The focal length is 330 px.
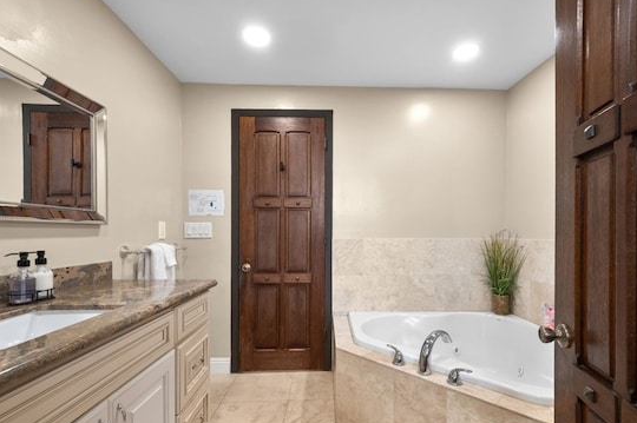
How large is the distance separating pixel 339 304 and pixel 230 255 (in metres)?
0.99

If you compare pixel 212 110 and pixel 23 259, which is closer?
pixel 23 259

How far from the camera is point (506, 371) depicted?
2.21 m

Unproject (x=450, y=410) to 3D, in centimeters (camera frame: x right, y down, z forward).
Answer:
(61, 92, 145)

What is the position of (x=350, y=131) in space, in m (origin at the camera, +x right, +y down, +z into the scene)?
(0.28, -0.68, 2.77)

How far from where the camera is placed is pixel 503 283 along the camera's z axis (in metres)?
2.50

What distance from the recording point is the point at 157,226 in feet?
7.79

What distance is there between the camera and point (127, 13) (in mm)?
1915

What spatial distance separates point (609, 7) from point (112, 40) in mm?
2207

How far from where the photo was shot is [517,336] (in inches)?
88.5

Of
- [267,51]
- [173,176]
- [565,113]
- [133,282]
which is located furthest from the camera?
[173,176]

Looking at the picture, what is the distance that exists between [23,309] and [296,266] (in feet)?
5.86

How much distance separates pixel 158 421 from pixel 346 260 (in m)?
1.72

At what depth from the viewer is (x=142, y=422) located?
1.17 metres

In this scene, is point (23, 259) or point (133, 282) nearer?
point (23, 259)

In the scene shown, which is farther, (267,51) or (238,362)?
(238,362)

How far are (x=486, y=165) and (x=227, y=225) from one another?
89.2 inches

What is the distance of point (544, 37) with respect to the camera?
1961mm

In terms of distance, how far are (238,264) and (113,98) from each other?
145 centimetres

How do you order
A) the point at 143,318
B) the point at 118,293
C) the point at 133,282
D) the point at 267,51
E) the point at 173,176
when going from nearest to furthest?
the point at 143,318, the point at 118,293, the point at 133,282, the point at 267,51, the point at 173,176

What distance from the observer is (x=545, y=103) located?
2.18 m

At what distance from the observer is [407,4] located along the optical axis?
1.73 meters

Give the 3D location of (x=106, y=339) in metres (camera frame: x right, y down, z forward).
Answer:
(-0.59, 0.36, 0.95)
